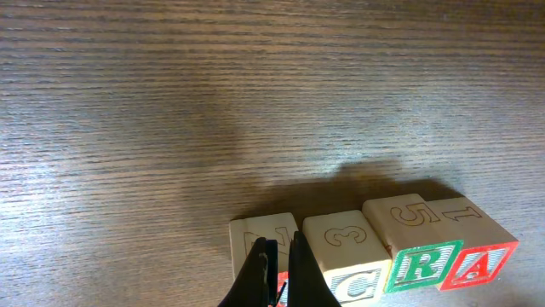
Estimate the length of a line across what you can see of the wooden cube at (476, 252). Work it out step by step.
Real size ≈ 4.0 cm
Edge pixels: (471, 202), (480, 284)
Size in the image = √((480 - 471)² + (284 - 202)²) = 82 px
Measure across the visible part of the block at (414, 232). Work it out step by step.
Real size ≈ 4.1 cm
Edge pixels: (404, 196), (429, 285)
Size in the image = √((429 - 404)² + (285 - 196)²) = 92 px
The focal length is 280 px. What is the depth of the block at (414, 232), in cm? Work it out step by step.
Depth = focal length · real size / size in the image = 280 · 4.1 / 92 = 12.5 cm
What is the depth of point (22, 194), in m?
0.10
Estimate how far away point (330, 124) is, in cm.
10.9
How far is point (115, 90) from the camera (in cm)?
8.8
